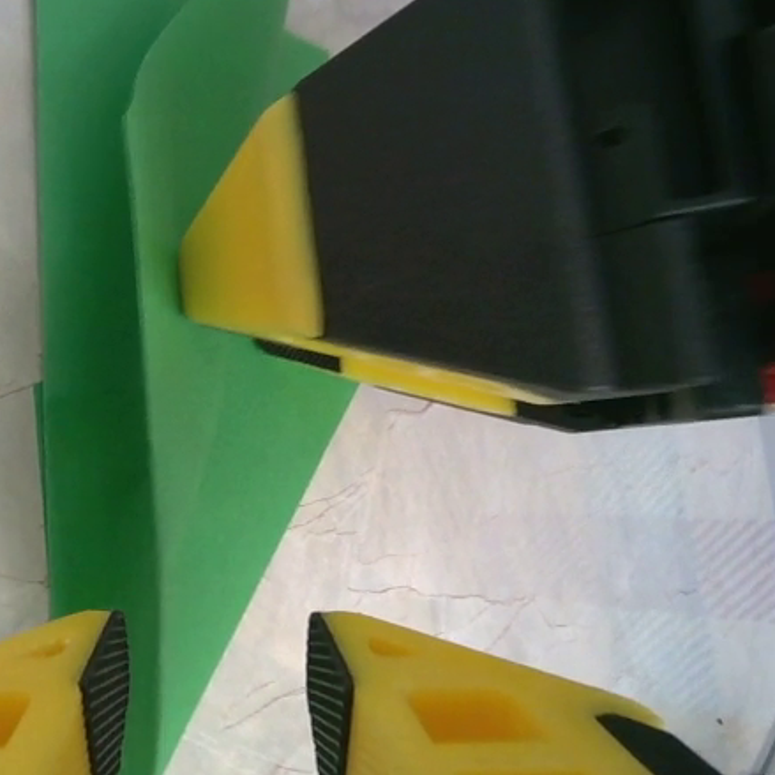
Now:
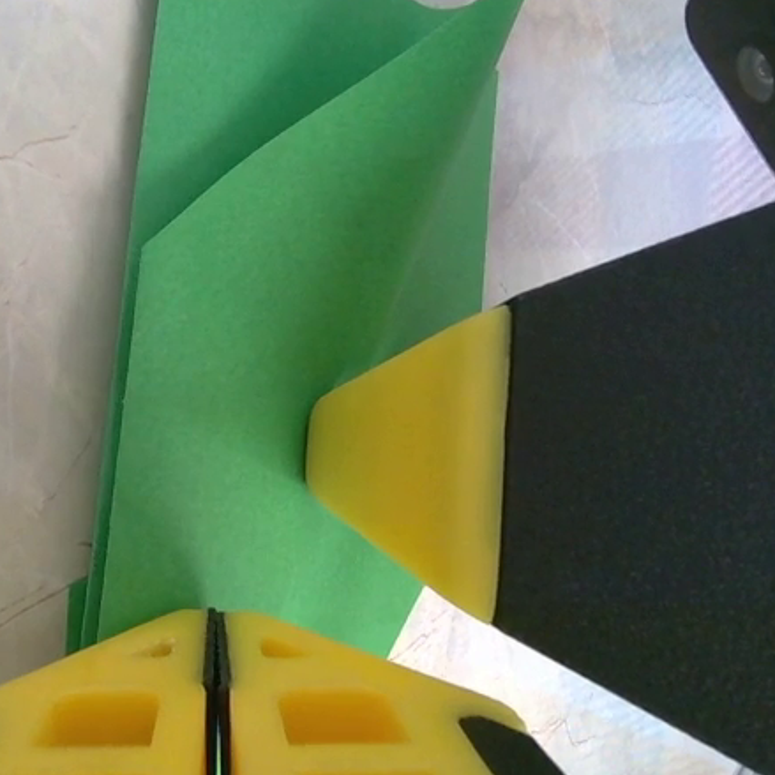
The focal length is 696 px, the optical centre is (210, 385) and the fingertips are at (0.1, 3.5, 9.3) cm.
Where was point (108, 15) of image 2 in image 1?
[13, 20]
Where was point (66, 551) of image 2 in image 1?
[27, 357]
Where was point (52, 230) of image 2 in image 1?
out of view
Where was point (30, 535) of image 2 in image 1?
[0, 344]
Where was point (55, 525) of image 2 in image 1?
[17, 337]
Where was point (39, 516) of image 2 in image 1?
[4, 333]
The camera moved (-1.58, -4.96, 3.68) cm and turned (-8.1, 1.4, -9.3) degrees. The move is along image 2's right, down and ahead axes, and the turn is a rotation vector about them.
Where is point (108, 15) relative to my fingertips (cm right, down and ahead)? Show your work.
In image 1: (13, 20)
Lens distortion: small
With the camera's turn undone = (13, 20) rotated by (8.1, -1.4, 9.3) degrees = (51, -152)
Shift in y = -152 - 15 = -167 px
Pixels from centre = -152 - 385 = -537 px
Depth = (focal length * move down - pixels from centre * move ahead) / shift = (696 * (-4.96) - (-537) * 3.68) / (-167) = (-3452.16 - (-1976.16)) / (-167) = -1476 / (-167) = 8.8 cm
Right of the camera = (x - centre x) * depth / focal length = (108 - 210) * 8.8 / 696 = -1.3 cm
Down from the camera = (y - centre y) * depth / focal length = (15 - 385) * 8.8 / 696 = -4.7 cm
Offset = (right, down, depth) - fingertips = (-1.3, -4.7, 8.8) - (0.1, 3.5, 9.3) = (-1.4, -8.2, -0.5) cm
Between the fingers? no
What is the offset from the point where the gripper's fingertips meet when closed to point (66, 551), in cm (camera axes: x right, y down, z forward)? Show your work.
In image 1: (27, 357)
Lens distortion: small
With the camera's turn undone = (27, 357) rotated by (8.1, -1.4, 9.3) degrees = (20, 225)
Shift in y = 225 - 551 = -326 px
Pixels from centre = 225 - 385 = -160 px
Depth = (focal length * move down - pixels from centre * move ahead) / shift = (696 * (-4.96) - (-160) * 3.68) / (-326) = (-3452.16 - (-588.8)) / (-326) = -2863.36 / (-326) = 8.8 cm
Right of the camera = (x - centre x) * depth / focal length = (66 - 210) * 8.8 / 696 = -1.8 cm
Down from the camera = (y - centre y) * depth / focal length = (551 - 385) * 8.8 / 696 = 2.1 cm
Offset = (right, down, depth) - fingertips = (-1.8, 2.1, 8.8) - (0.1, 3.5, 9.3) = (-1.9, -1.4, -0.5) cm
Between the fingers? maybe
